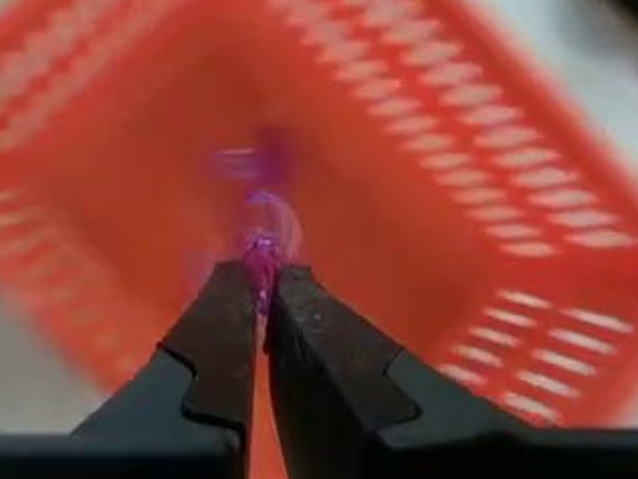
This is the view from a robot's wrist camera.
What is the depth value of the surface at (152, 174)? No need to be exact. 177 millimeters
Can you tell if the surface at (313, 1) is more than 370 millimeters away from the camera? Reply YES or NO. NO
When you look at this picture and think about how far things are from the camera, which would you say is nearer, the surface at (225, 279) or the surface at (443, 285)? the surface at (225, 279)
Give the 3D distance separating the orange basket located at (455, 152) and the surface at (227, 142). No need to be exact. 62 millimeters
How much distance separates the camera from the orange basket located at (455, 152)? No need to be exact. 185 millimeters
Depth estimate for the surface at (477, 372), please. No need to be exact. 189 millimeters
distance from camera to the surface at (227, 142)? No need to be exact. 184 millimeters
